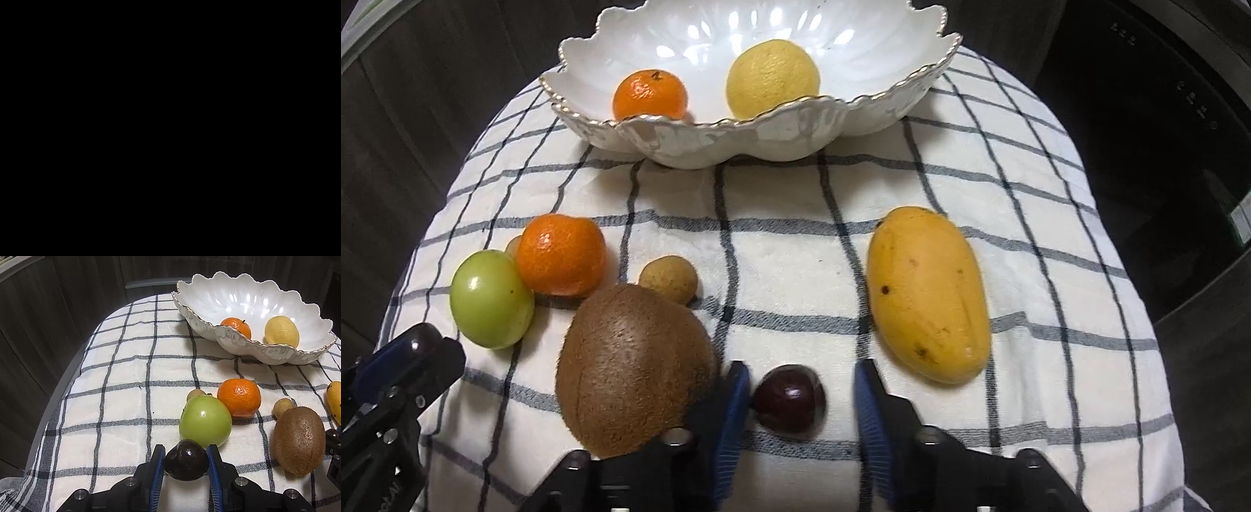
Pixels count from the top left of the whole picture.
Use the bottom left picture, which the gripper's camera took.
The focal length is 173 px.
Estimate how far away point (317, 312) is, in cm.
22.4
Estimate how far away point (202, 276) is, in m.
0.284
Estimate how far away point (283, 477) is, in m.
0.141
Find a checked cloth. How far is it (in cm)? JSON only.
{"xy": [120, 389], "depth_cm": 20.5}
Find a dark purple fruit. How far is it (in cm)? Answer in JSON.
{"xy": [186, 464], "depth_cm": 10.4}
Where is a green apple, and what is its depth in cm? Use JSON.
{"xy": [204, 423], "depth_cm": 13.3}
